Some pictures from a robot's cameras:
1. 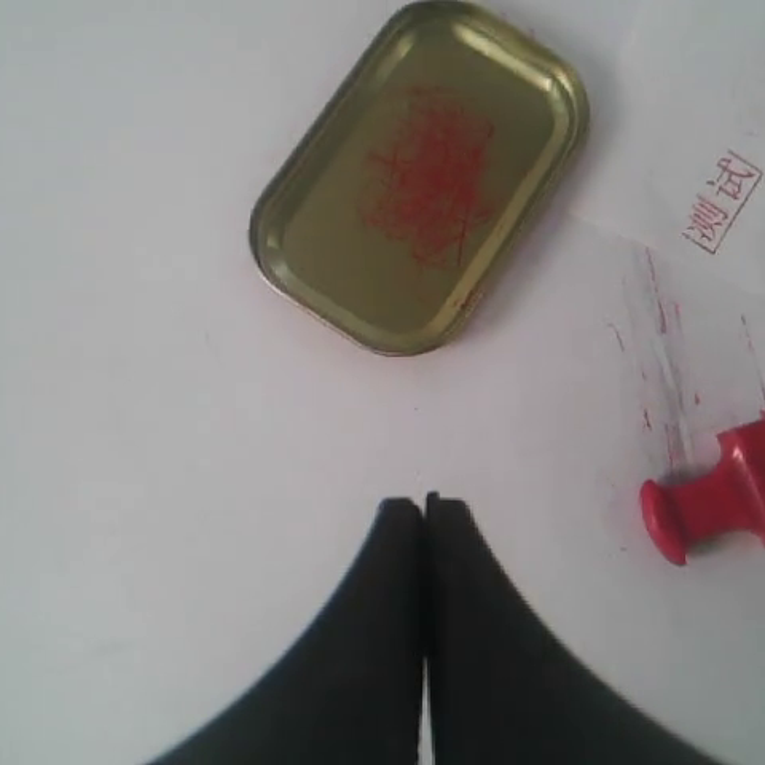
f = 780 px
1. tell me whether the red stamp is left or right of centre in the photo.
right
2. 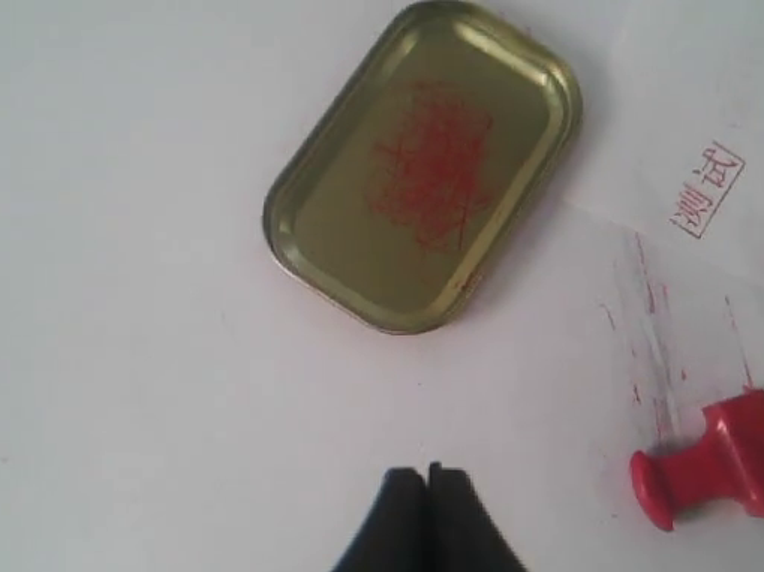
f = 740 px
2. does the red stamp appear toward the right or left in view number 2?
right
